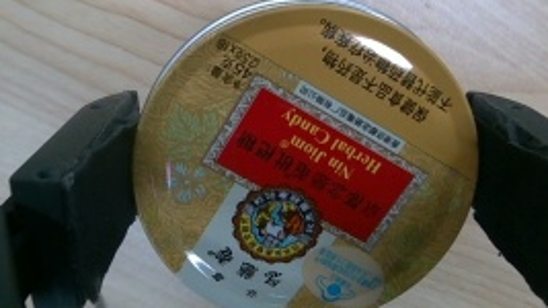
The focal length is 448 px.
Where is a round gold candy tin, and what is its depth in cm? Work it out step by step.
Pixel: (304, 175)
Opposite edges: (134, 161), (475, 161)
Size in the image = 475 − 134 = 341 px
Actual size ≈ 5.9 cm
Depth = focal length × actual size / size in the image = 448 × 5.9 / 341 = 7.8 cm
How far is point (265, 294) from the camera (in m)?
0.082
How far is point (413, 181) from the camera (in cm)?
7.6
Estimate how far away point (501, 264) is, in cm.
16.2
